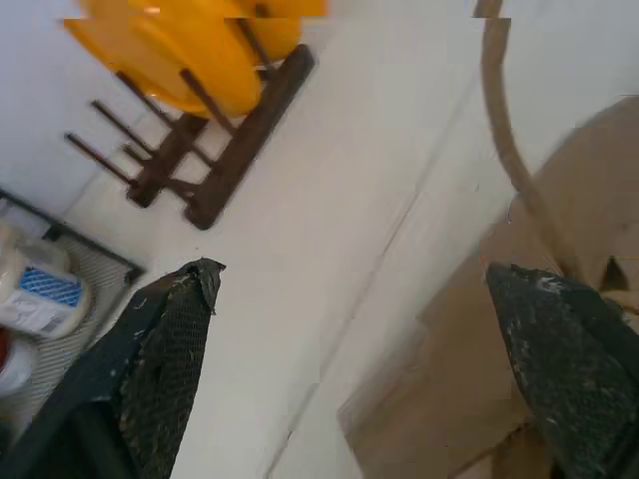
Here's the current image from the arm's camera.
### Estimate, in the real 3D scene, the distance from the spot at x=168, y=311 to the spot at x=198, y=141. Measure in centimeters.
36.9 centimeters

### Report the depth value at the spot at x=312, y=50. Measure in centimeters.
40.9 centimeters

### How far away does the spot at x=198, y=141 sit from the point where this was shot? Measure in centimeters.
40.9 centimeters

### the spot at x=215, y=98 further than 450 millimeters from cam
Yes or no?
No

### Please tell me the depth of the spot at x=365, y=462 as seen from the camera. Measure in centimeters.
20.4 centimeters

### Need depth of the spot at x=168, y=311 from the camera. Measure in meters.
0.073 meters

